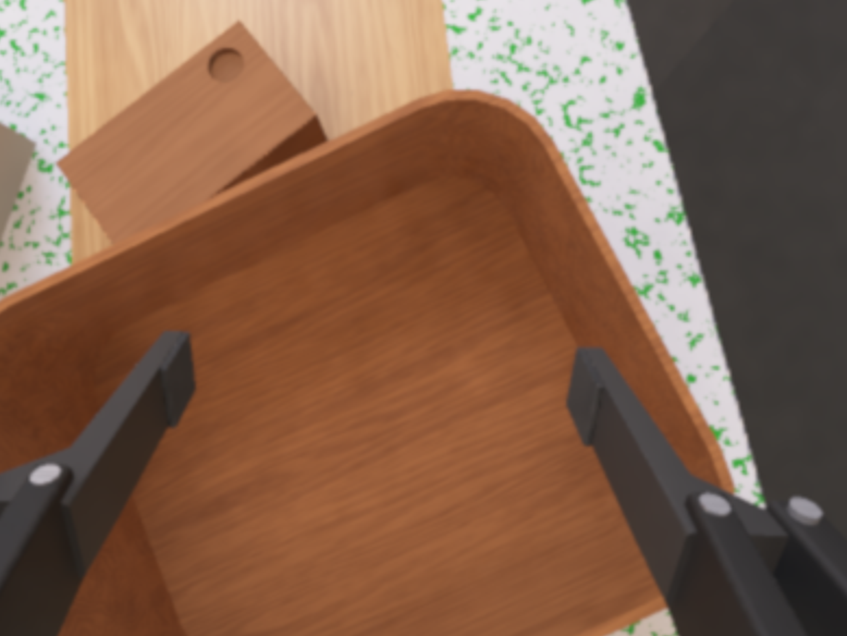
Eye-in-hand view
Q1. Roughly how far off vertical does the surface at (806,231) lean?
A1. 0°

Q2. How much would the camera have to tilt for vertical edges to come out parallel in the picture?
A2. 86°

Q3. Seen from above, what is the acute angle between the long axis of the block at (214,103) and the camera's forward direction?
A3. 50°

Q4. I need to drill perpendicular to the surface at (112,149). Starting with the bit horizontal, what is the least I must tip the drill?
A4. 90°

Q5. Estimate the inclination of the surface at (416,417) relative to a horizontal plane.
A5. 0°

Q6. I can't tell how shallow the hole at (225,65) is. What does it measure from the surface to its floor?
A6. 5 mm

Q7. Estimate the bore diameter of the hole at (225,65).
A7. 17 mm

